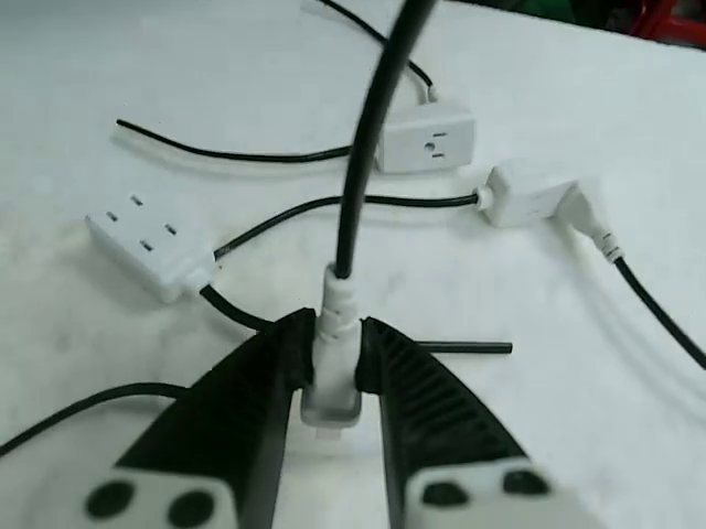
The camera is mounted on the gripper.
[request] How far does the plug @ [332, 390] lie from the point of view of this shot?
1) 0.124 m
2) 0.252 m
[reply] 1)
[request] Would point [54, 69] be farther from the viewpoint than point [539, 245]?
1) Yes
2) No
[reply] 1)
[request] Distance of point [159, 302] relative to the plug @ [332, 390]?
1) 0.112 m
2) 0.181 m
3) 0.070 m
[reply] 1)
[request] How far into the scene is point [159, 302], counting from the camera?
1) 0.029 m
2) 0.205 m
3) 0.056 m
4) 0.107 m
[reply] 2)
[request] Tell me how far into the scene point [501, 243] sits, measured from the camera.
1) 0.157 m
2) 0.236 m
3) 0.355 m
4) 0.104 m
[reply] 2)
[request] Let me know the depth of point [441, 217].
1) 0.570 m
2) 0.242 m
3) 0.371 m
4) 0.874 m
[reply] 2)
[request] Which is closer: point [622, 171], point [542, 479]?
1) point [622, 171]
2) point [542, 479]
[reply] 2)
